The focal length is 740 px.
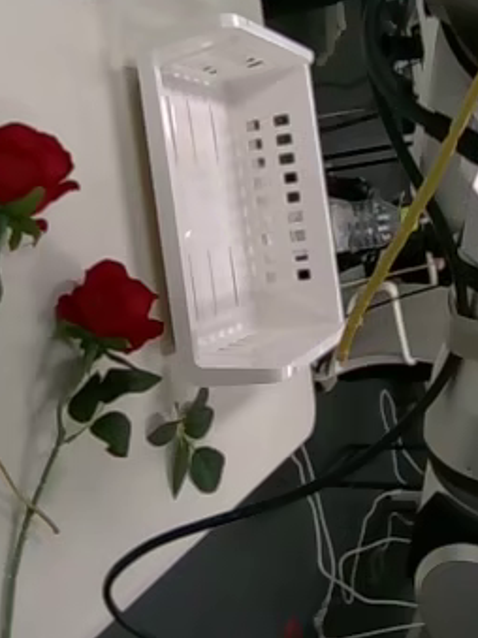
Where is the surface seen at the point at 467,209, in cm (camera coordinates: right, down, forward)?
(10.3, -5.0, 33.9)

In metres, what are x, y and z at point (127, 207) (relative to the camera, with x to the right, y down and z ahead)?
(-0.111, -0.111, 0.722)

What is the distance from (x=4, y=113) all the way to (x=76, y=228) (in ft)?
0.405

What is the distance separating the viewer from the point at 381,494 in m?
3.768

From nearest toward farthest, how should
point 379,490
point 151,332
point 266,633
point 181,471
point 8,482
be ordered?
point 8,482 < point 151,332 < point 181,471 < point 266,633 < point 379,490

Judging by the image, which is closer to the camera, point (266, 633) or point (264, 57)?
point (264, 57)

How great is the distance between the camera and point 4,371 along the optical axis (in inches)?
21.92

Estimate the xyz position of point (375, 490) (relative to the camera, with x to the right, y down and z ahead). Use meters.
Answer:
(0.644, 0.804, 3.728)

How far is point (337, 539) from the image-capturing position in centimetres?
328.3

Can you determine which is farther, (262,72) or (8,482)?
(262,72)

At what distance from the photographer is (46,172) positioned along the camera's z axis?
507 mm

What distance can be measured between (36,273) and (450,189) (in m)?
0.367

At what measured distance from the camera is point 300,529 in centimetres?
298.8

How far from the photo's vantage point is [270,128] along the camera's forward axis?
93.8 cm

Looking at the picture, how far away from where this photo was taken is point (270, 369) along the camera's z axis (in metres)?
0.742

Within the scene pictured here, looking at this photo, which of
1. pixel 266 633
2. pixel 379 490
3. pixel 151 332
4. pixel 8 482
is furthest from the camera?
pixel 379 490

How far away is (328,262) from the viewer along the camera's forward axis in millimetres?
949

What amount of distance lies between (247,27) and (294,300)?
0.366 metres

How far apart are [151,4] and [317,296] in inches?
16.27

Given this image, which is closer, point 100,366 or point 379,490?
point 100,366

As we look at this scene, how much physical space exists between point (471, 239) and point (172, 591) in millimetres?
1979

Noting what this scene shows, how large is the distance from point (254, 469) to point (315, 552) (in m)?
2.282

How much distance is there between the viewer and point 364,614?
347.1 centimetres
